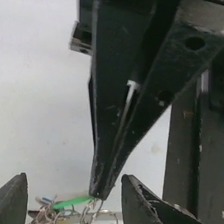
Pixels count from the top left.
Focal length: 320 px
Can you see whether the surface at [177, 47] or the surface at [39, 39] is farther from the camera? The surface at [39, 39] is further.
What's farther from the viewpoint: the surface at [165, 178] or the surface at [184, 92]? The surface at [184, 92], by depth.
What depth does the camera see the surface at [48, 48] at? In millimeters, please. Somewhere near 529mm.
